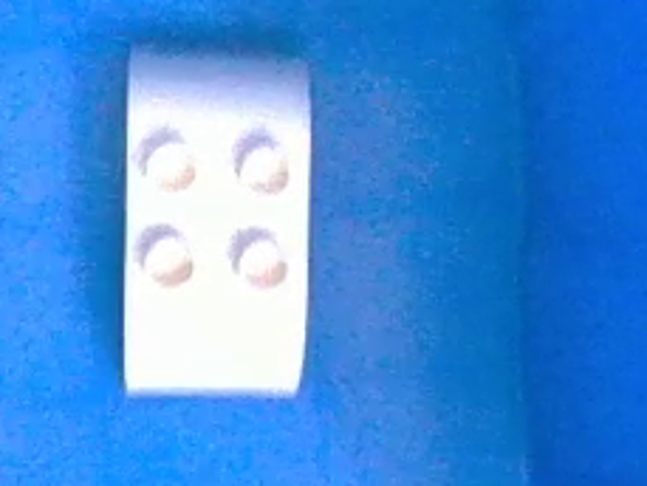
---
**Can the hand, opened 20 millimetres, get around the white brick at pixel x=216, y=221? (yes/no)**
No

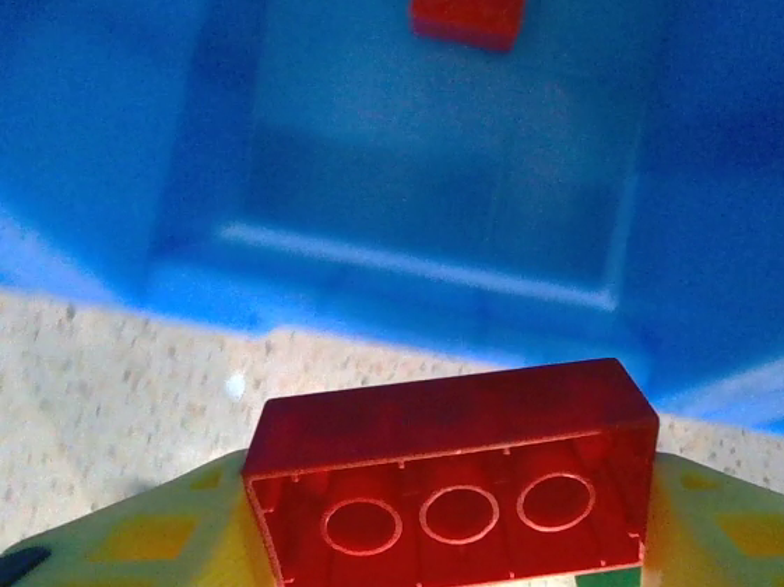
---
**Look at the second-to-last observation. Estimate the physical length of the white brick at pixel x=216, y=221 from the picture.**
Roughly 61 millimetres

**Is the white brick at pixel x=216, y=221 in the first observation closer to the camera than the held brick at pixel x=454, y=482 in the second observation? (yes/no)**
No

